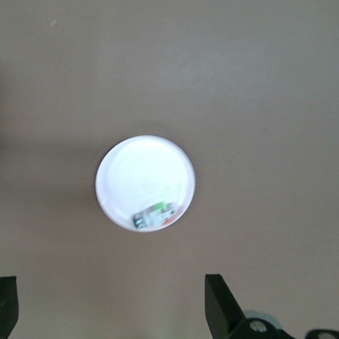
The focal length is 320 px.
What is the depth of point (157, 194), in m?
0.62
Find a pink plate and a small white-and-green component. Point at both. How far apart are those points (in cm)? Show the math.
Pink plate: at (146, 182), depth ≈ 61.2 cm
Small white-and-green component: at (154, 210), depth ≈ 60.3 cm
Gap in the image plane ≈ 5.5 cm
Depth gap = 61.2 - 60.3 = 0.9 cm
Straight-line distance = √(gap in the image plane² + depth gap²) = √(5.5² + 0.9²) = 5.6 cm
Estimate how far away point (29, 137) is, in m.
0.61
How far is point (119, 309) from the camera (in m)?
0.67
